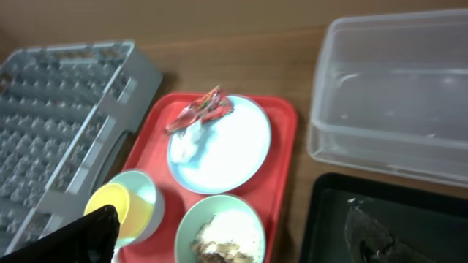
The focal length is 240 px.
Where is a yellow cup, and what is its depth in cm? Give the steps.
Location: (134, 208)
Edge pixels: (94, 193), (144, 227)
Size in pixels = √((144 - 94)² + (227 - 193)²) = 60 px
Real size ≈ 8.9 cm
Distance from the camera = focal length × real size / size in pixels = 240 × 8.9 / 60 = 35.6 cm
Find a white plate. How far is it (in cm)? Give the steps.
Location: (228, 159)
Edge pixels: (178, 181), (267, 117)
Size in pixels = √((267 - 178)² + (181 - 117)²) = 110 px
Real size ≈ 18.1 cm
Distance from the camera = focal length × real size / size in pixels = 240 × 18.1 / 110 = 39.5 cm
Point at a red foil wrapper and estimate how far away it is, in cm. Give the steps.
Location: (210, 107)
Edge pixels: (166, 130), (226, 97)
Size in pixels = √((226 - 166)² + (130 - 97)²) = 68 px
Real size ≈ 12.5 cm
Distance from the camera = focal length × real size / size in pixels = 240 × 12.5 / 68 = 44.1 cm
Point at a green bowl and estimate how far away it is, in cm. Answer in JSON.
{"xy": [215, 204], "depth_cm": 33.6}
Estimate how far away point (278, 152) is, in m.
0.377
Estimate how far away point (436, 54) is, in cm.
33.3
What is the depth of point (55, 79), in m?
0.631
